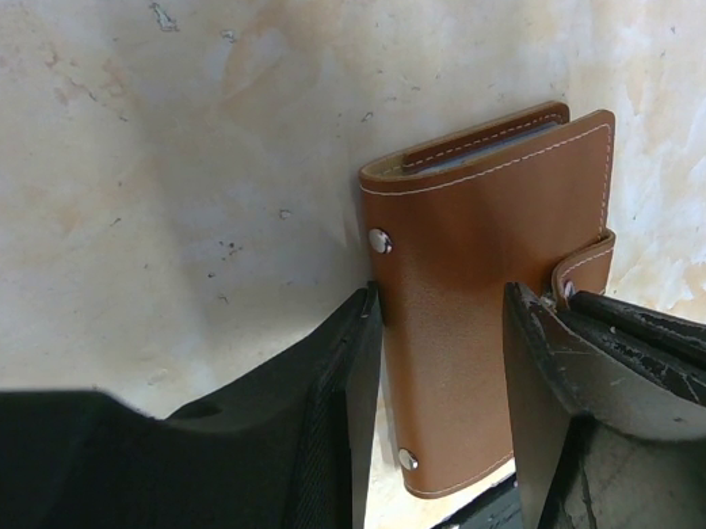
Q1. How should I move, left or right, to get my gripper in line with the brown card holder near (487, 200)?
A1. Right.

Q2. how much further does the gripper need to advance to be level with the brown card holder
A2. 1.6 cm.

